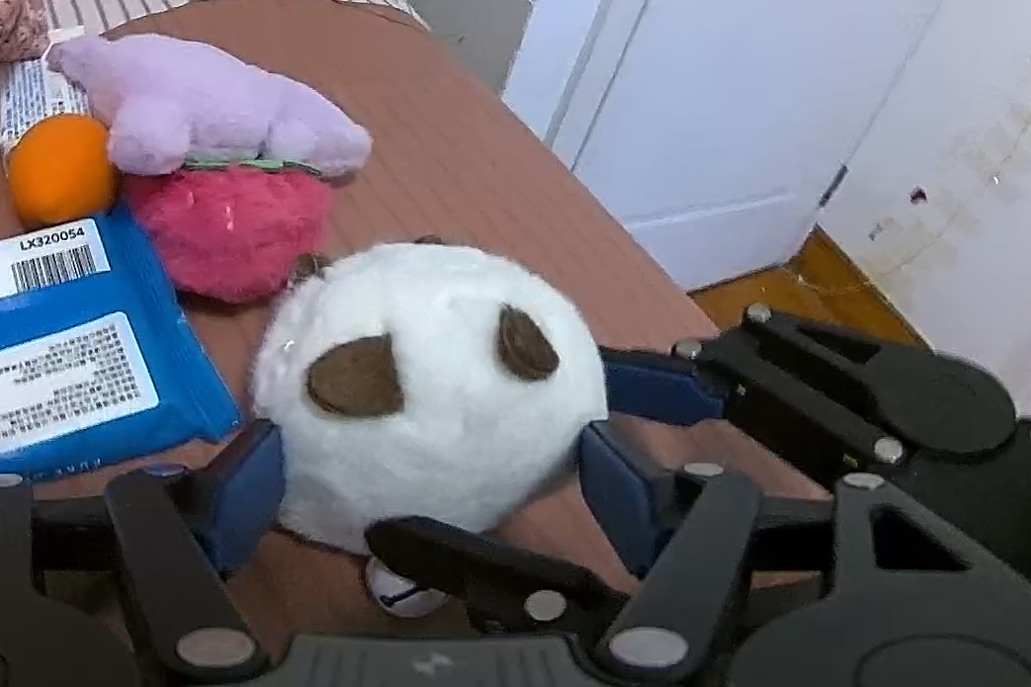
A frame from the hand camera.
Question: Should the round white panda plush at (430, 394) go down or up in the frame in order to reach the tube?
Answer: up

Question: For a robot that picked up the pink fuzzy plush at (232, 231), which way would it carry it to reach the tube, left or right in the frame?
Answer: left

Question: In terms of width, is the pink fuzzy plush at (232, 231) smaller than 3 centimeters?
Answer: no

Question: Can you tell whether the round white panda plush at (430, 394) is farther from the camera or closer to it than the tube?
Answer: closer

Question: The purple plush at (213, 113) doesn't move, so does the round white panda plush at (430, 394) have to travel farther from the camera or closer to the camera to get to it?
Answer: farther

